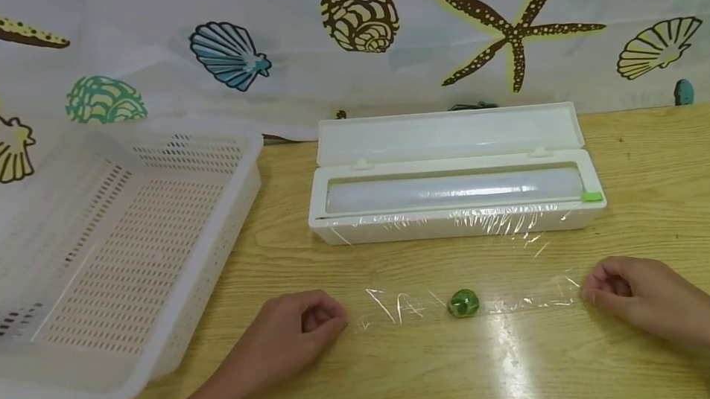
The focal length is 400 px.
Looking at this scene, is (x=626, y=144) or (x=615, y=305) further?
(x=626, y=144)

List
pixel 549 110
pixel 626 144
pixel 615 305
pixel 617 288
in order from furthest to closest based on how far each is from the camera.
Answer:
1. pixel 626 144
2. pixel 549 110
3. pixel 617 288
4. pixel 615 305

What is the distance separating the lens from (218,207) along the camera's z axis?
0.480 m

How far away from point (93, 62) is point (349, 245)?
1.253ft

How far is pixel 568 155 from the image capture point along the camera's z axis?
0.443 meters

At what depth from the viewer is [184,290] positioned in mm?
432

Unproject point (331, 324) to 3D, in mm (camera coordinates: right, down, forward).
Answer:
(-23, 148, 449)

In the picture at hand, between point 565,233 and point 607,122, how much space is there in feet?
0.727

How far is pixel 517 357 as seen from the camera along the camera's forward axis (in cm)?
42.3

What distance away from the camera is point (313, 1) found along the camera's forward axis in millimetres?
404

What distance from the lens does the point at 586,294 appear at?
0.424 meters

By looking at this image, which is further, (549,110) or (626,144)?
(626,144)

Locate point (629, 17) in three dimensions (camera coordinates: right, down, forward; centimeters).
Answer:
(31.2, -23.1, 39.2)

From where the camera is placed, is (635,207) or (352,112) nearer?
(635,207)

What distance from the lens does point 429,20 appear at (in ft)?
1.332

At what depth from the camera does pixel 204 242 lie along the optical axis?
458 mm

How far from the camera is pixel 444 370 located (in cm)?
43.7

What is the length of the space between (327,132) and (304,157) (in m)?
0.123

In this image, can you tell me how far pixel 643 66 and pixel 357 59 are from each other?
38.0cm

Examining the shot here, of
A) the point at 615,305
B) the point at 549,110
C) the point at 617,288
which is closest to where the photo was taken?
the point at 615,305

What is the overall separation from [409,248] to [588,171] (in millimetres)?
245

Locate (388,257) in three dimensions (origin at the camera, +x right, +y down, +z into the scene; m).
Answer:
(0.043, 0.081, 0.512)

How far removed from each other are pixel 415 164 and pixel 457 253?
5.36 inches
